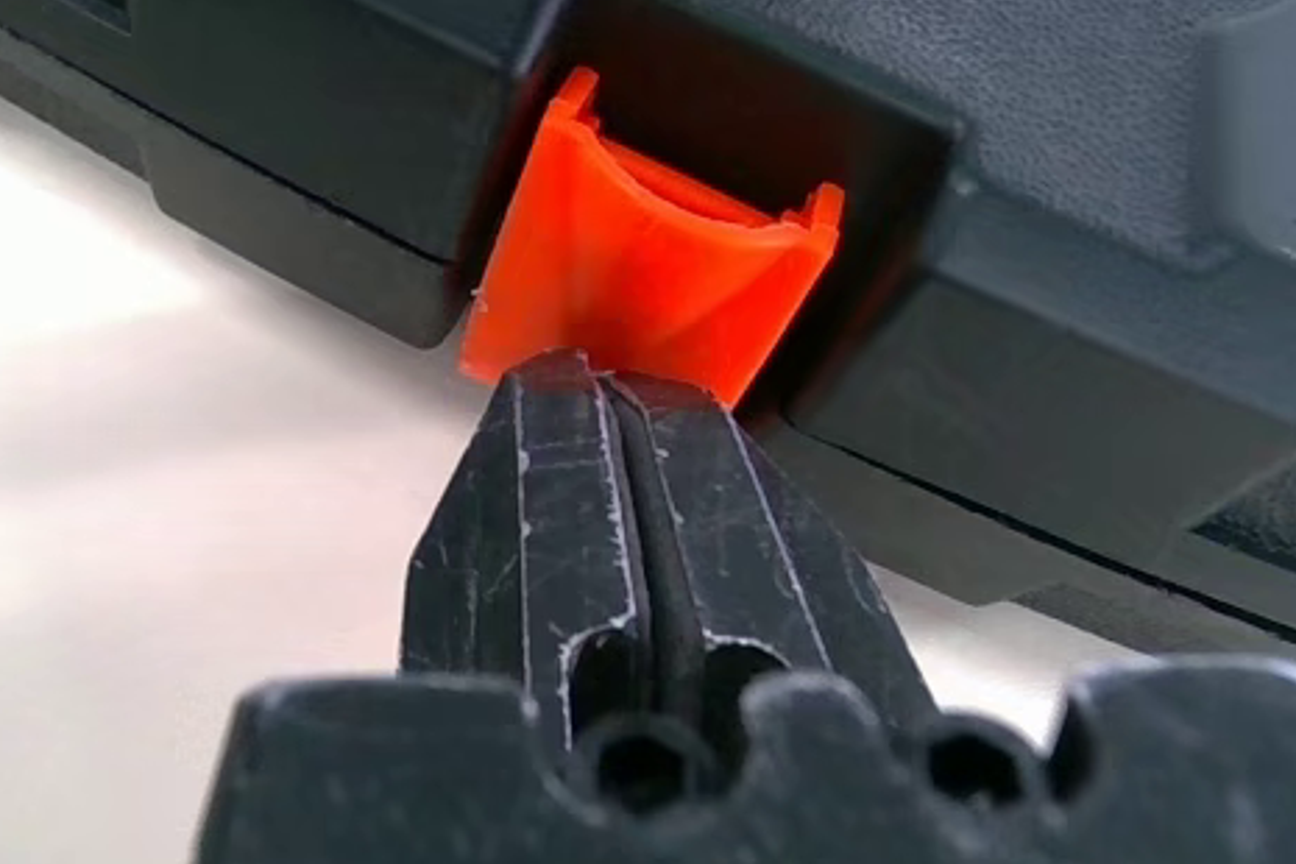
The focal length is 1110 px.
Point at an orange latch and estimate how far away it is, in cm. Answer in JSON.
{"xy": [650, 260], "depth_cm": 9.1}
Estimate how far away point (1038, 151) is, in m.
0.09
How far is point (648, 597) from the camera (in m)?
0.07
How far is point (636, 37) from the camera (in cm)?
9.1
